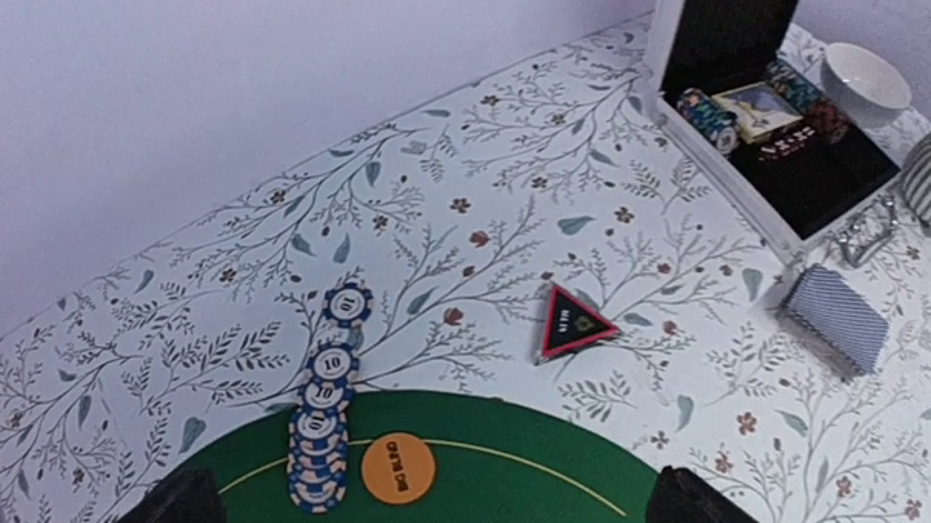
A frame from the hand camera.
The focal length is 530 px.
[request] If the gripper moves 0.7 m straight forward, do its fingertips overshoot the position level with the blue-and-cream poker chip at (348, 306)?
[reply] yes
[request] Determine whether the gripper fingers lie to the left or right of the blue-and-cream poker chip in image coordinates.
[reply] right
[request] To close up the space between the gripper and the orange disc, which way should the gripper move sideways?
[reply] left
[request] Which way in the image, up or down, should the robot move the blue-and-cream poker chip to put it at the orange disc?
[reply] down
